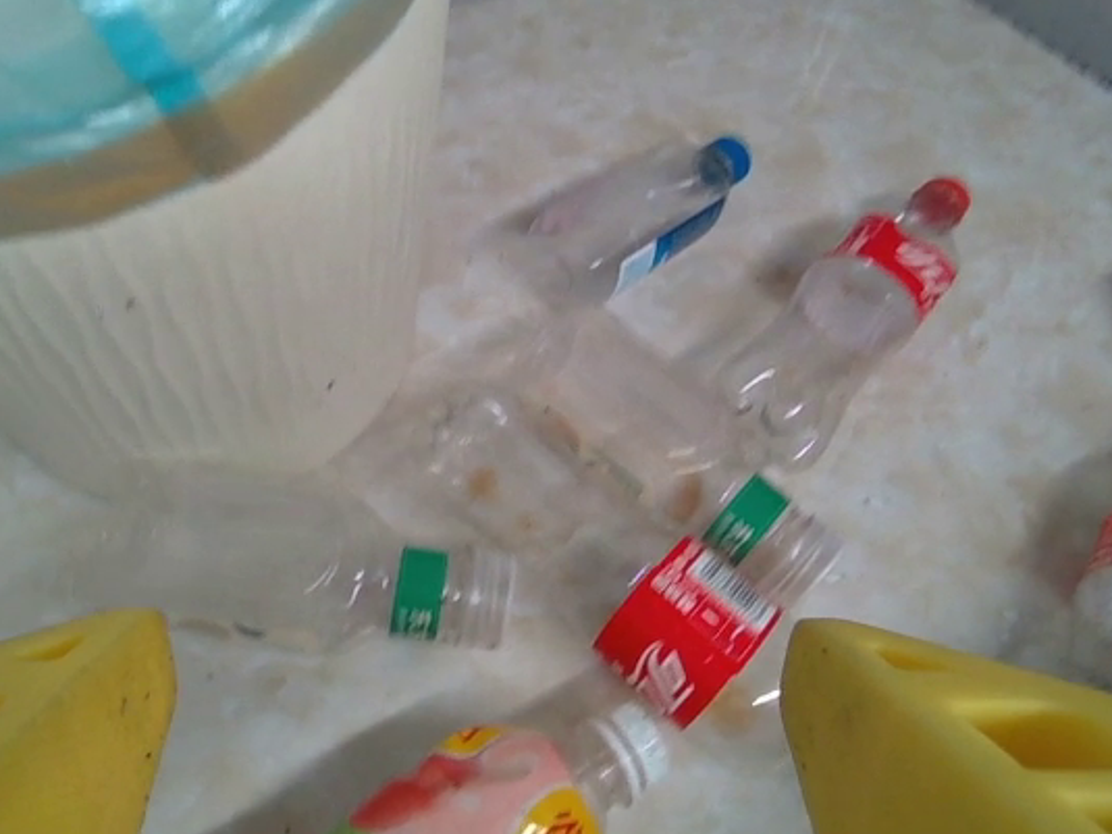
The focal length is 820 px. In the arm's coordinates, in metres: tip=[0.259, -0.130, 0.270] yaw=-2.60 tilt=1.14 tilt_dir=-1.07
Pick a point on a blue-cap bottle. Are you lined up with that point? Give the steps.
Blue-cap bottle: at (622, 225)
Where the gripper would land if it went straight down: below the picture
Offset right in the picture ≈ 0.104 m
Offset up in the picture ≈ 0.330 m
Picture right, in the arm's axes = (cos(yaw), sin(yaw)) = (cos(-2.60), sin(-2.60)) = (-0.857, -0.516)
Picture up, in the arm's axes = (-sin(yaw), cos(yaw)) = (0.516, -0.857)
Move = offset right * picture right + offset up * picture up = 0.104 * (-0.857, -0.516) + 0.330 * (0.516, -0.857) = (0.081, -0.336) m
Goal = tip + move = (0.259, -0.130) + (0.081, -0.336) = (0.340, -0.466) m
Length of the move = sqrt(0.081^2 + (-0.336)^2) = 0.346 m
Lined up (within 0.02 m)? 0.346 >= 0.02, so no
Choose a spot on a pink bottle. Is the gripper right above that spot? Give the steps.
Pink bottle: at (497, 797)
Where the gripper would land if it went straight down: below the picture
Offset right in the picture ≈ 0.023 m
Offset up in the picture ≈ 0.022 m
Picture right, in the arm's axes = (cos(yaw), sin(yaw)) = (cos(-2.60), sin(-2.60)) = (-0.857, -0.516)
Picture up, in the arm's axes = (-sin(yaw), cos(yaw)) = (0.516, -0.857)
Move = offset right * picture right + offset up * picture up = 0.023 * (-0.857, -0.516) + 0.022 * (0.516, -0.857) = (-0.008, -0.031) m
Goal = tip + move = (0.259, -0.130) + (-0.008, -0.031) = (0.251, -0.161) m
Length of the move = sqrt((-0.008)^2 + (-0.031)^2) = 0.032 m
Lined up (within 0.02 m)? 0.032 >= 0.02, so no
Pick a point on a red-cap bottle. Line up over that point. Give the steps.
Red-cap bottle: at (851, 298)
Where the gripper would land if it went straight down: below the picture
Offset right in the picture ≈ 0.204 m
Offset up in the picture ≈ 0.250 m
Picture right, in the arm's axes = (cos(yaw), sin(yaw)) = (cos(-2.60), sin(-2.60)) = (-0.857, -0.516)
Picture up, in the arm's axes = (-sin(yaw), cos(yaw)) = (0.516, -0.857)
Move = offset right * picture right + offset up * picture up = 0.204 * (-0.857, -0.516) + 0.250 * (0.516, -0.857) = (-0.046, -0.320) m
Goal = tip + move = (0.259, -0.130) + (-0.046, -0.320) = (0.213, -0.450) m
Length of the move = sqrt((-0.046)^2 + (-0.320)^2) = 0.323 m
Lined up to begin with (within 0.02 m)? 0.323 >= 0.02, so no
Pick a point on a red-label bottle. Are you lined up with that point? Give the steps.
Red-label bottle: at (705, 600)
Where the gripper would land if it went straight down: below the picture
Offset right in the picture ≈ 0.102 m
Offset up in the picture ≈ 0.089 m
Picture right, in the arm's axes = (cos(yaw), sin(yaw)) = (cos(-2.60), sin(-2.60)) = (-0.857, -0.516)
Picture up, in the arm's axes = (-sin(yaw), cos(yaw)) = (0.516, -0.857)
Move = offset right * picture right + offset up * picture up = 0.102 * (-0.857, -0.516) + 0.089 * (0.516, -0.857) = (-0.041, -0.129) m
Goal = tip + move = (0.259, -0.130) + (-0.041, -0.129) = (0.218, -0.259) m
Length of the move = sqrt((-0.041)^2 + (-0.129)^2) = 0.135 m
Lined up (within 0.02 m)? 0.135 >= 0.02, so no
